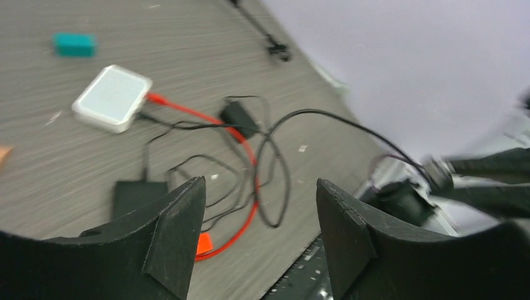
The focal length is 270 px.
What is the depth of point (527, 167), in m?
0.13
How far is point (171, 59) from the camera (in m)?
0.53
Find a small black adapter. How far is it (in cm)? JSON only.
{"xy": [234, 115], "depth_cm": 50.3}
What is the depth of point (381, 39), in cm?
72.1
